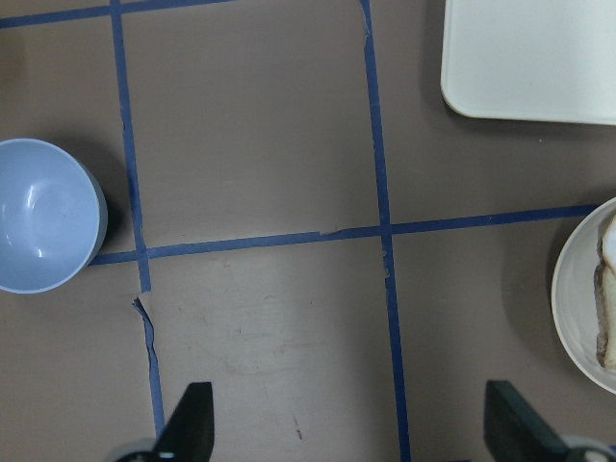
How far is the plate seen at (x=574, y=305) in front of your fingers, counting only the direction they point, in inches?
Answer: About 10 in.
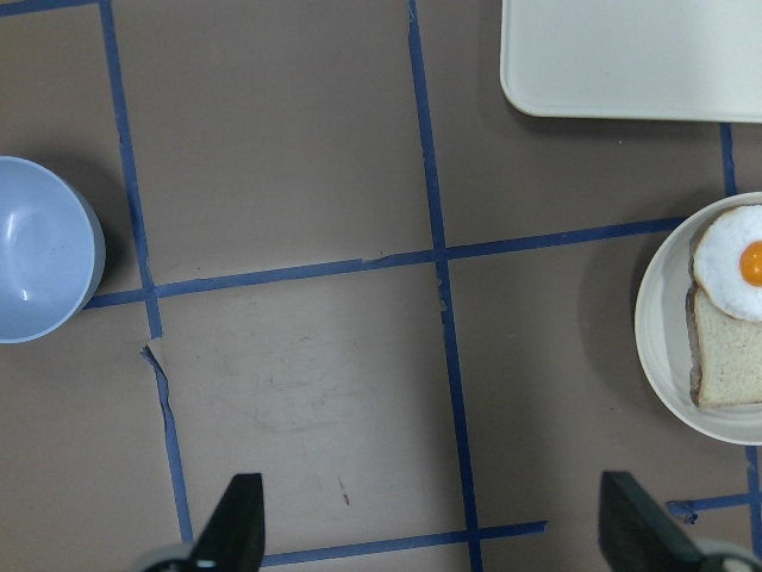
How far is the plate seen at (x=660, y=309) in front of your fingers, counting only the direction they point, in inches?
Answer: About 11 in.
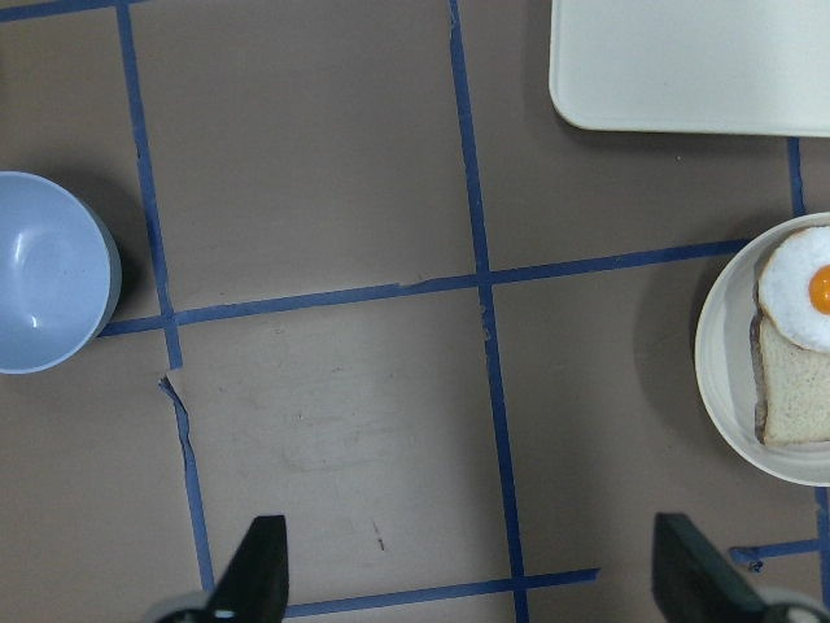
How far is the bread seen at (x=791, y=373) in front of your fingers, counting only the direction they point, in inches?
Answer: About 11 in.
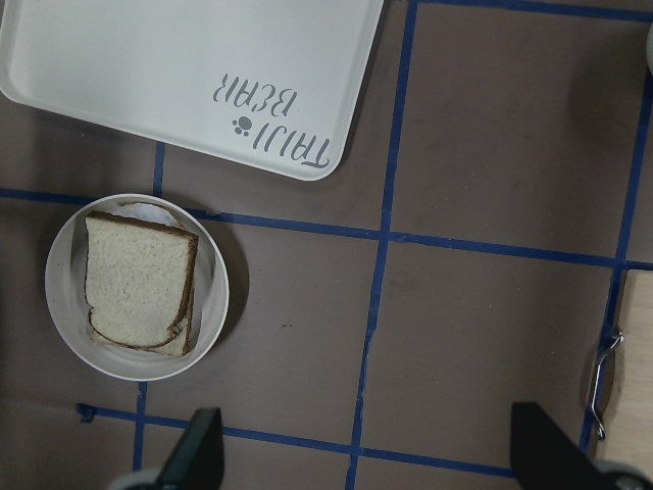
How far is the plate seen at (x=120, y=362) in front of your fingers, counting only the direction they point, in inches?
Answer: About 14 in.
